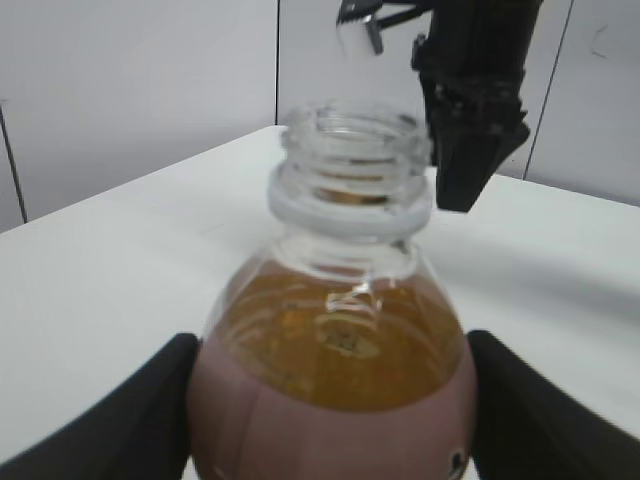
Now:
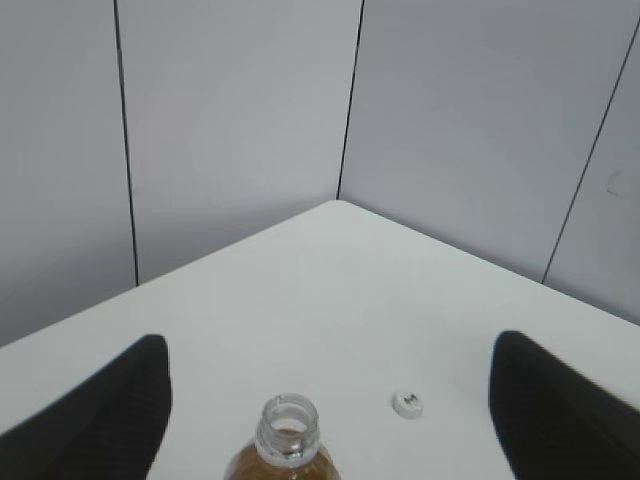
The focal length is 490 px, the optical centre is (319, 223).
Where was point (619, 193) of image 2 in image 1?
[606, 52]
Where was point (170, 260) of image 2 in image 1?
[70, 203]
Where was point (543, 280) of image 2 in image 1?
[525, 175]
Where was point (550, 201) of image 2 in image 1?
[527, 78]
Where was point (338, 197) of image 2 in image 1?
[277, 122]
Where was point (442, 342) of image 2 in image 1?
[437, 243]
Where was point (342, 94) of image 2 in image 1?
out of view
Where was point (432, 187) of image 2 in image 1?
[387, 89]
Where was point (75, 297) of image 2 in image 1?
out of view
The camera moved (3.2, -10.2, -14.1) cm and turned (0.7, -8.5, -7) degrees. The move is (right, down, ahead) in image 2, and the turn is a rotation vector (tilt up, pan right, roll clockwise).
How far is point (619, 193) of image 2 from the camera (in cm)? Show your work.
Same point in image 1: (606, 52)
Lens distortion: small
With the camera's turn undone = (606, 52) rotated by (-0.7, 8.5, 7) degrees = (734, 85)
Disparity in x = 734 − 619 = 115 px
Pixels from centre = 734 − 319 = 415 px
Depth = (focal length × move right − pixels from centre × move ahead) ÷ disparity = (490 × 3.2 − 415 × (-14.1)) ÷ 115 = (1568 − (-5851.5)) ÷ 115 = 7419.5 ÷ 115 = 64.5 cm
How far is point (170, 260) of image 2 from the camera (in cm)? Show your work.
Same point in image 1: (70, 203)
Lens distortion: small
With the camera's turn undone = (70, 203) rotated by (-0.7, 8.5, 7) degrees = (159, 186)
Disparity in y = 186 − 260 = -74 px
Pixels from centre = 186 − 223 = -37 px
Depth = (focal length × move down − pixels from centre × move ahead) ÷ disparity = (490 × (-10.2) − (-37) × (-14.1)) ÷ (-74) = (-4998 − 521.7) ÷ (-74) = -5519.7 ÷ (-74) = 74.6 cm
